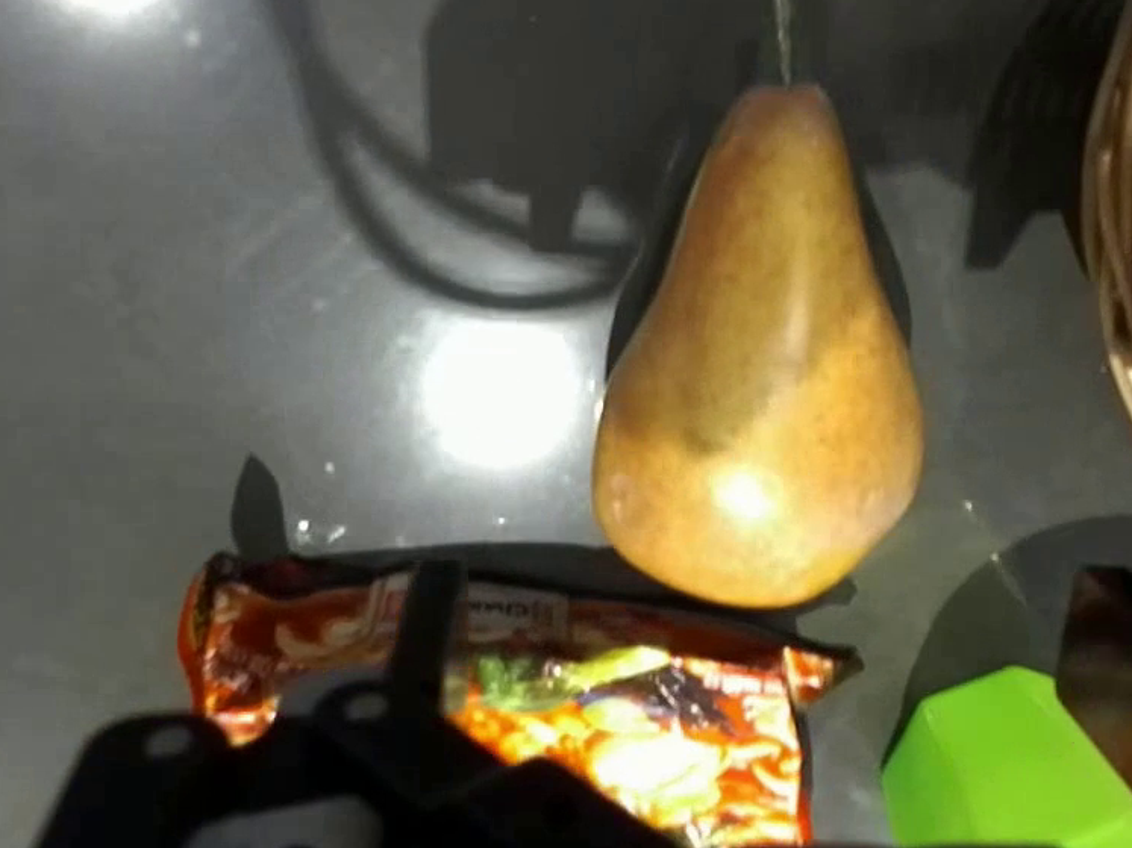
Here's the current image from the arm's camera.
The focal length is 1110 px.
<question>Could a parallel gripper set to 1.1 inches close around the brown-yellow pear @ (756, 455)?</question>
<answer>No</answer>
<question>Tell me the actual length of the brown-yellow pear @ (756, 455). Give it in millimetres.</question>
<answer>83 millimetres end to end.</answer>
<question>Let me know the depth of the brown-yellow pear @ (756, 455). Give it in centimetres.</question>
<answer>Looks like 21.1 centimetres.</answer>
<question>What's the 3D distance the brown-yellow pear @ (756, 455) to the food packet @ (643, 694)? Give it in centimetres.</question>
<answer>Around 7.7 centimetres.</answer>
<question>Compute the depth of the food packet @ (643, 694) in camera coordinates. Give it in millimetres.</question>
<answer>Close to 262 millimetres.</answer>
